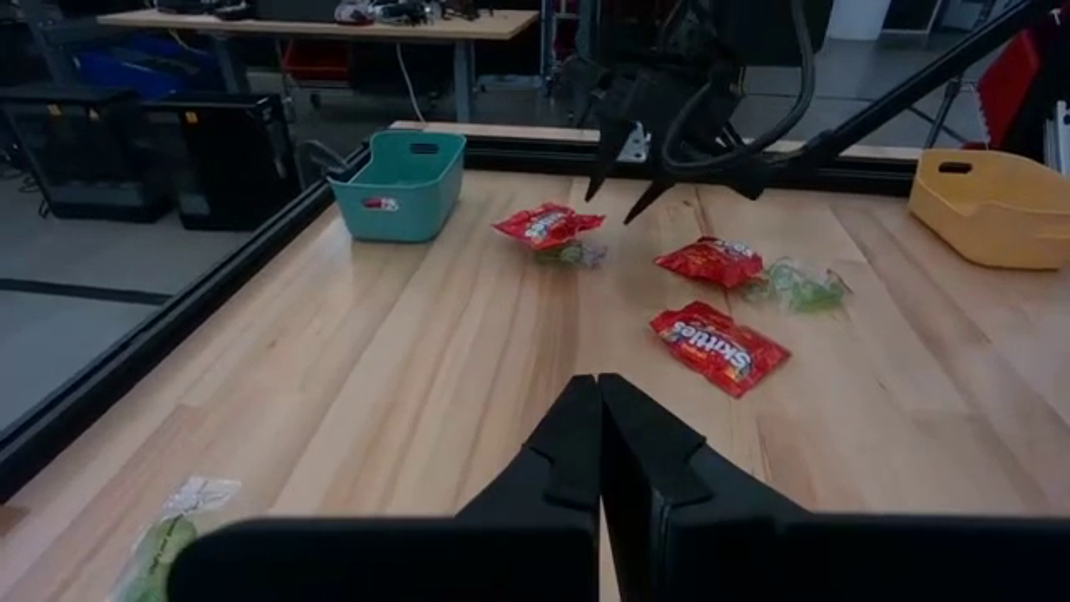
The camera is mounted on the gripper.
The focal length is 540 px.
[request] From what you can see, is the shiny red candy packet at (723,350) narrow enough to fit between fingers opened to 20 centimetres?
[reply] yes
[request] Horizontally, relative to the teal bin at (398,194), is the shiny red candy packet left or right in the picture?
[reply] right
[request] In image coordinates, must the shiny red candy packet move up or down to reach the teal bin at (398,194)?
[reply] up
